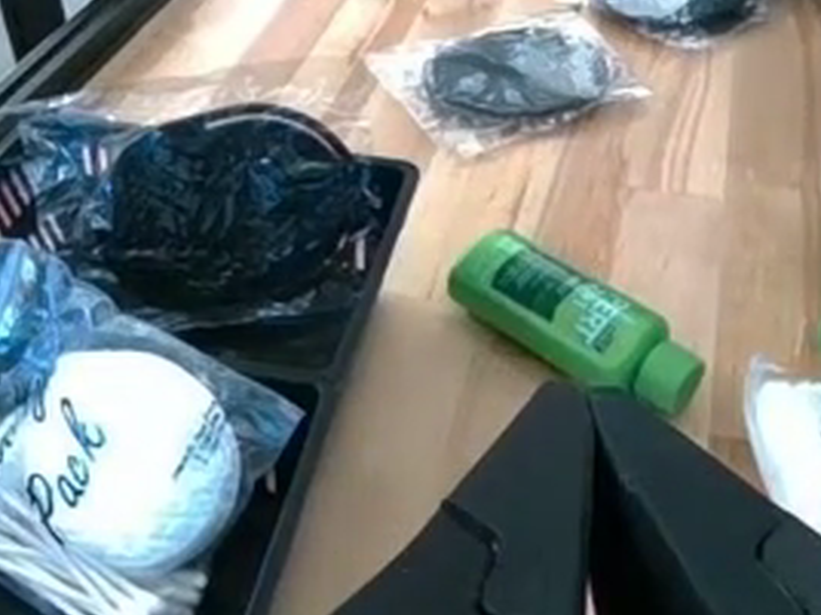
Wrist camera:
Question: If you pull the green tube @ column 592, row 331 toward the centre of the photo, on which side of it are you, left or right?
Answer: Left

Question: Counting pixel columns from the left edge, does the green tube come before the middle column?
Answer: No

